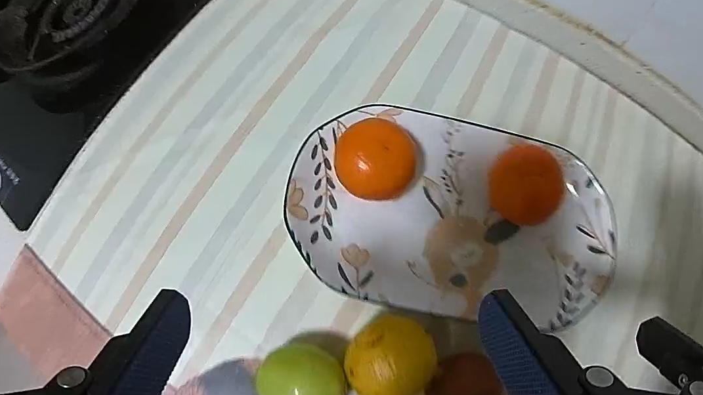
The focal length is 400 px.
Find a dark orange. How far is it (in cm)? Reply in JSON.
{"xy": [375, 157], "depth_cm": 27.9}
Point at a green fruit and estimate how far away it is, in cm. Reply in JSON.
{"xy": [302, 384], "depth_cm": 22.8}
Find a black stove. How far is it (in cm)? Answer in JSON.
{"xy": [39, 44], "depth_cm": 38.3}
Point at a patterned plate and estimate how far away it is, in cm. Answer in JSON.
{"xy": [433, 249], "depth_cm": 30.2}
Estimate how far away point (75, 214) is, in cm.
32.8
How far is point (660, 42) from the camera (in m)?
0.29
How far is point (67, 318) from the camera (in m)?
0.29
